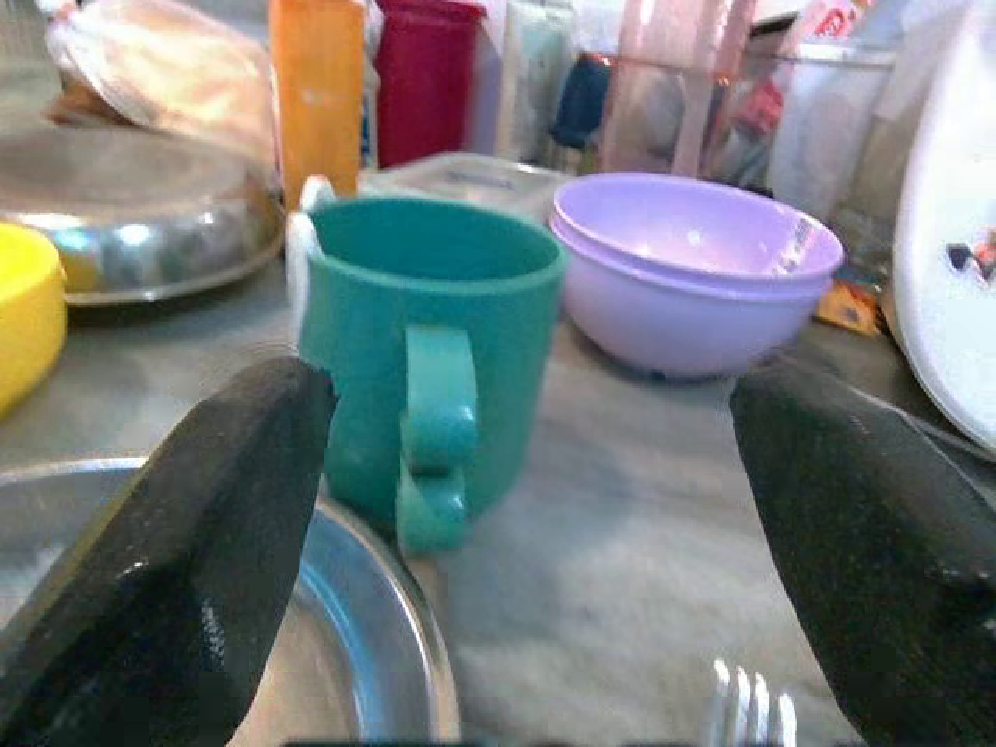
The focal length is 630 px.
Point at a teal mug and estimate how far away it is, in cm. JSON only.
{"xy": [424, 372], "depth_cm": 14.2}
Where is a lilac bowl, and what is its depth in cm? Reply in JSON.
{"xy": [693, 270], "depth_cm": 26.0}
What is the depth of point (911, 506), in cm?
6.1
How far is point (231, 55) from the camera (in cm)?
40.4
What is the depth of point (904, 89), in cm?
43.1
